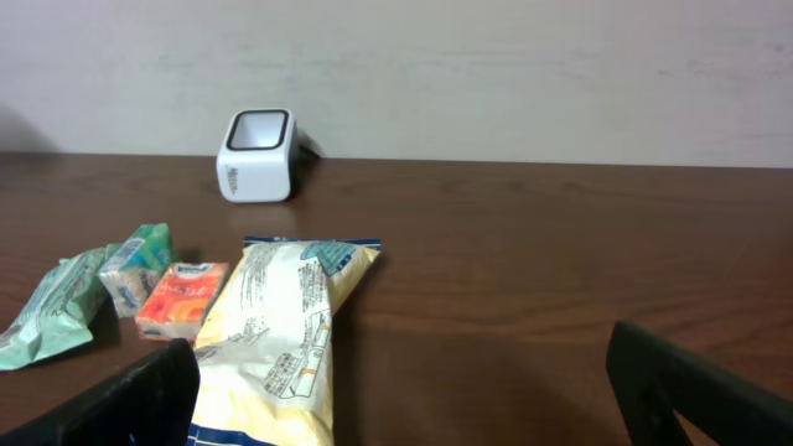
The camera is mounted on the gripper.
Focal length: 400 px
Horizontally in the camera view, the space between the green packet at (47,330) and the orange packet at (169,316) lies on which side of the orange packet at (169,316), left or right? Left.
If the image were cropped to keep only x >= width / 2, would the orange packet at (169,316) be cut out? Yes.
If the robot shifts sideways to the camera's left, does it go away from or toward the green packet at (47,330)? Toward.
